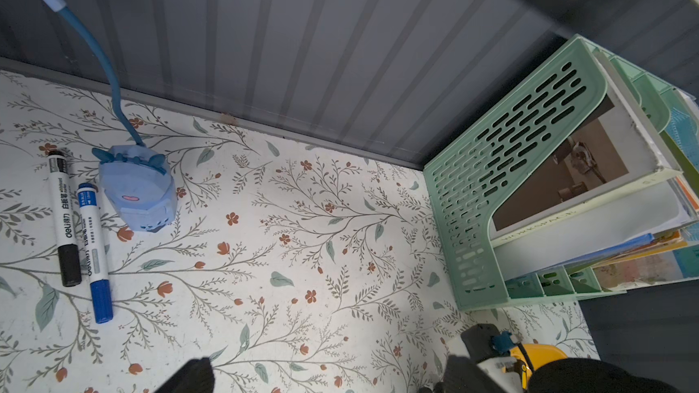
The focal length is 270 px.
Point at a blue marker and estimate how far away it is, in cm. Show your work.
Pixel: (86, 192)
Edges: (85, 182), (105, 322)
Apparent size = √((105 − 85)² + (322 − 182)²) = 141 px
Actual size ≈ 14.0 cm
Distance from the camera = focal length × actual size ÷ apparent size = 270 × 14.0 ÷ 141 = 26.8 cm
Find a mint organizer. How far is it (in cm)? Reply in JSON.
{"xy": [480, 169], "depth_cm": 41.8}
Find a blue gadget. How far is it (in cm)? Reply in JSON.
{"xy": [134, 174], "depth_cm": 24.1}
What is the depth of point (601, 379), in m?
0.200
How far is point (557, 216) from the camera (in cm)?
33.1
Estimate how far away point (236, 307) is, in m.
0.317
